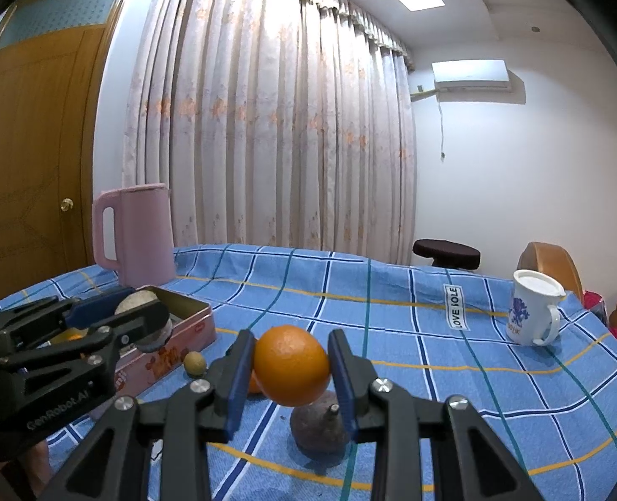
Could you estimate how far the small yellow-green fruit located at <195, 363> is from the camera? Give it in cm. 22.8 centimetres
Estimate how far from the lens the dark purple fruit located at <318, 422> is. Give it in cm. 14.5 centimetres
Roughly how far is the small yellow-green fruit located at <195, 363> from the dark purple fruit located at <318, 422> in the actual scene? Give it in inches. 5.9 inches
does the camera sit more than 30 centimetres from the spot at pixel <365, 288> Yes
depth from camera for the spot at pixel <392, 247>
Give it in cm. 235.8 centimetres
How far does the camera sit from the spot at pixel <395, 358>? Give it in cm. 27.6 centimetres
